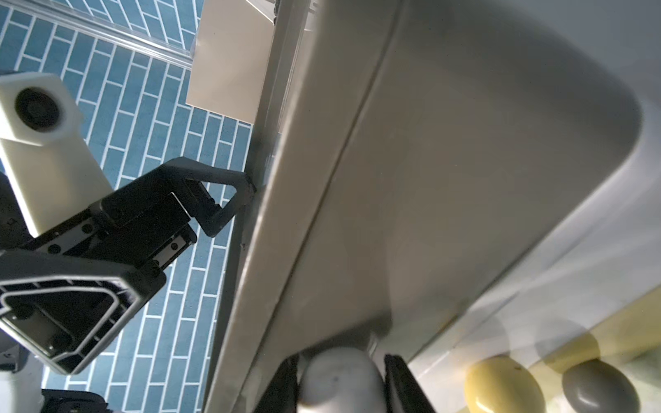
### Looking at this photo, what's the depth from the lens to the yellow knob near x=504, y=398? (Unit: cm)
Approx. 10.4 centimeters.

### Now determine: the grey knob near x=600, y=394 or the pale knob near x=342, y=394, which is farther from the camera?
The grey knob.

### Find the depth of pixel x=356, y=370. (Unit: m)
Approx. 0.081 meters.

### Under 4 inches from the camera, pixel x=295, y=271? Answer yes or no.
Yes.

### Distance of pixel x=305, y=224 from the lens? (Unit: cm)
Approx. 5.7 centimeters.

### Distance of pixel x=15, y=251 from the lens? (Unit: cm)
Approx. 13.0 centimeters.

